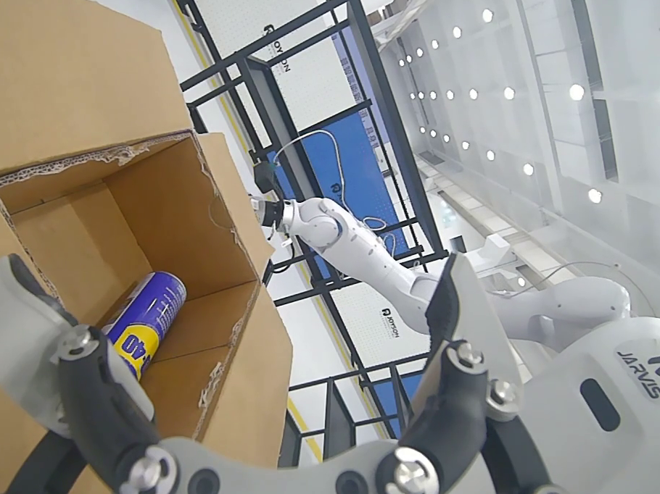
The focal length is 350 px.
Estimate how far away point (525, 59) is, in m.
4.30
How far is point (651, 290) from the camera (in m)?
3.82
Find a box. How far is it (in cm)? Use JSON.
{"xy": [52, 69], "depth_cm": 22.7}
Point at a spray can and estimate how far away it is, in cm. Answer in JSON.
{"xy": [149, 326], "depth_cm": 37.3}
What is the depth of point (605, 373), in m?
0.38
